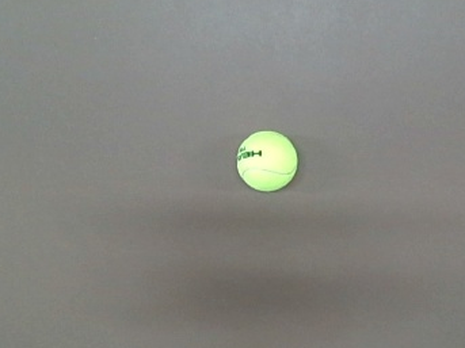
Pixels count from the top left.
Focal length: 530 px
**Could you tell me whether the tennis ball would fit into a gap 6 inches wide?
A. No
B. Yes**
B

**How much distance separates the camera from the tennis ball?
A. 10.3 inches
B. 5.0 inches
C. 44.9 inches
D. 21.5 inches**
D

